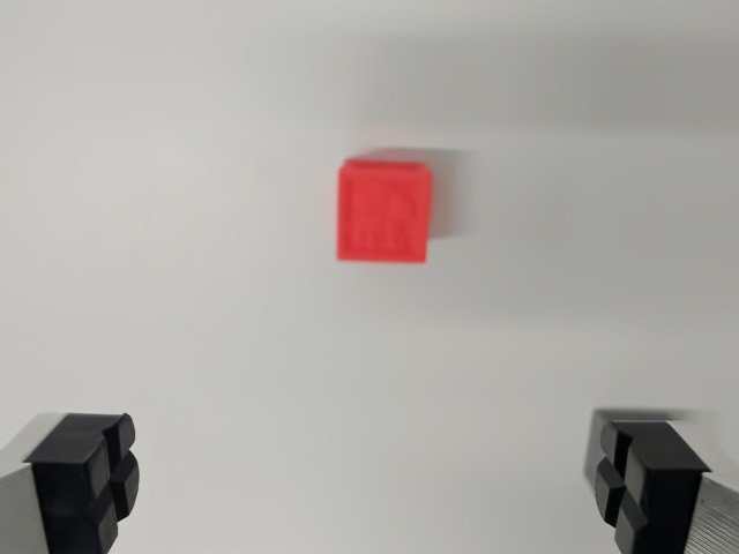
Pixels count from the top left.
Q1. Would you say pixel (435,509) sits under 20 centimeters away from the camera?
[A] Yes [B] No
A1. [B] No

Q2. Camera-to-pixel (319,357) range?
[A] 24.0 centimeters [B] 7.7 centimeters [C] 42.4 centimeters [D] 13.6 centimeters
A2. [C] 42.4 centimeters

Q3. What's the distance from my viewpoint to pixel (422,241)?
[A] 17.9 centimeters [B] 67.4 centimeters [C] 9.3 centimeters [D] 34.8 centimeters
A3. [D] 34.8 centimeters

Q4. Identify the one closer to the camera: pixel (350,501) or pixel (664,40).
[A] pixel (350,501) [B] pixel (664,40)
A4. [B] pixel (664,40)

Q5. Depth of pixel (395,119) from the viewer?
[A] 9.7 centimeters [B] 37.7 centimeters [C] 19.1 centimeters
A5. [B] 37.7 centimeters

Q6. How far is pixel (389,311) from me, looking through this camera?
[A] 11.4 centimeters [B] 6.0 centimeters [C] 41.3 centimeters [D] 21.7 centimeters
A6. [C] 41.3 centimeters

